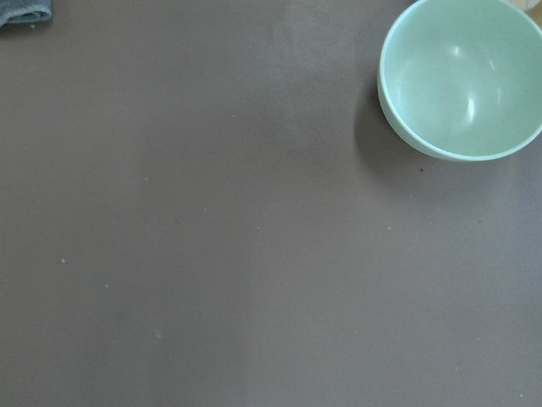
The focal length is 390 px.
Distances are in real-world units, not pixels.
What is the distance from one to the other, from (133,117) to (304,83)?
15.2cm

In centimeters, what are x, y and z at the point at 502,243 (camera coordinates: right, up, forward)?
(19.7, -3.5, 33.4)

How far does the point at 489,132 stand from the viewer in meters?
0.32

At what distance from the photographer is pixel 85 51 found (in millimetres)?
344

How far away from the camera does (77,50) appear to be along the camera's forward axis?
343 mm

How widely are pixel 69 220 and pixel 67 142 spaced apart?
0.07 metres

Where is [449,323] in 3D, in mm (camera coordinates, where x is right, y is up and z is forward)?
(147, -101, 325)

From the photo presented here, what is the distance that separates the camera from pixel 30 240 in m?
0.32

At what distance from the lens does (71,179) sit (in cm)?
33.0

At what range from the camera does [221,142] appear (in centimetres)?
33.7

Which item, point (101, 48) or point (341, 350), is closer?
point (341, 350)

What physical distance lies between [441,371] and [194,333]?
0.672 feet

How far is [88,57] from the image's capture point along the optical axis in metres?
0.34

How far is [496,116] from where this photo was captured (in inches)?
12.70

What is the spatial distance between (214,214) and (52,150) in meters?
0.15

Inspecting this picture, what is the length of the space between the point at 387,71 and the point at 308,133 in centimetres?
8.0

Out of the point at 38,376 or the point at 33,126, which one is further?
the point at 33,126

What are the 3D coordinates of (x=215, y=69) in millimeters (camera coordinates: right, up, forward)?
(-50, 116, 345)

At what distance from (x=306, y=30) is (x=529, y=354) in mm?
335

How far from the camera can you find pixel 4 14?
33.0 cm
